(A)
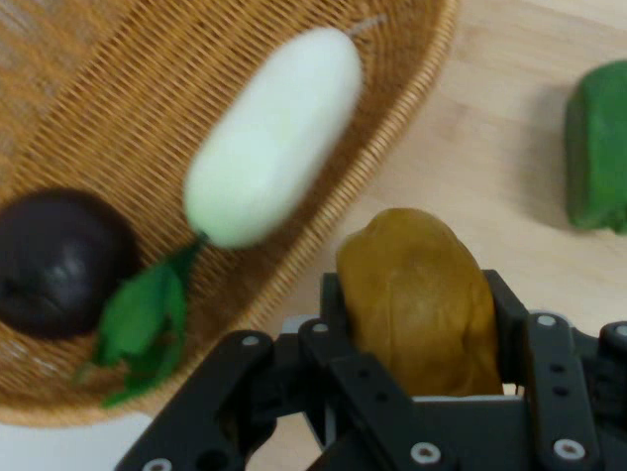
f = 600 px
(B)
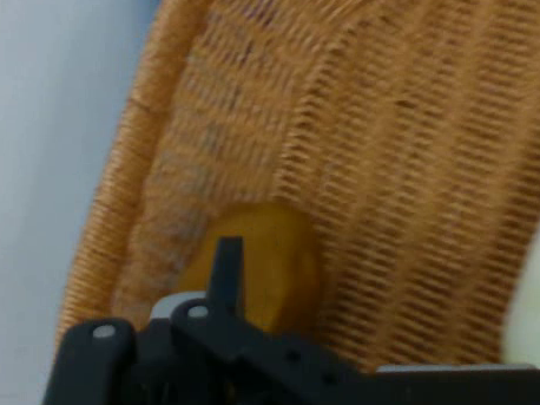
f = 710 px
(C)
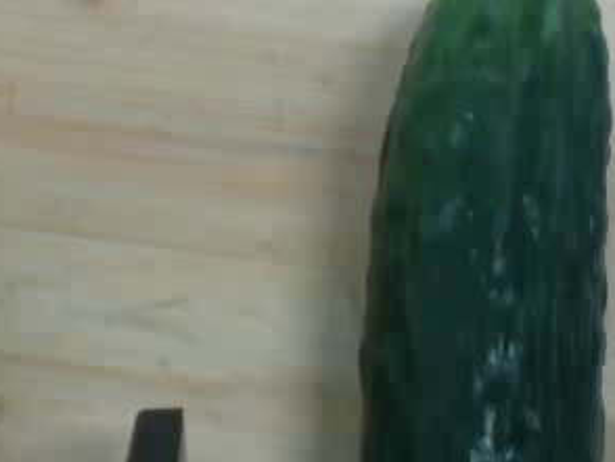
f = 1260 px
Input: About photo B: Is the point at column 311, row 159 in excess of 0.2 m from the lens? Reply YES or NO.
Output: YES
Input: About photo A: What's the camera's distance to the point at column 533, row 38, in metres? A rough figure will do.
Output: 0.35 m
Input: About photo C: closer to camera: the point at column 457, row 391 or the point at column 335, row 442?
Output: the point at column 457, row 391
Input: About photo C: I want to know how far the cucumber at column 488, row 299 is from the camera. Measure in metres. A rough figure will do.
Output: 0.19 m
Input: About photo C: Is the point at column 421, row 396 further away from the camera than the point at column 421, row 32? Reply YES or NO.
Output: NO
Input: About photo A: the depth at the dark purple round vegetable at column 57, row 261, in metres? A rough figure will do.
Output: 0.29 m
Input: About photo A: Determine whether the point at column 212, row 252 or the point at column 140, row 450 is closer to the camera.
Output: the point at column 140, row 450
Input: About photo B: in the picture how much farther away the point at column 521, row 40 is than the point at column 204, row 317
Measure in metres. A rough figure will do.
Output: 0.18 m
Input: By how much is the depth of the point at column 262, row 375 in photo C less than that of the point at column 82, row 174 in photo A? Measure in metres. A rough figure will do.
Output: 0.14 m
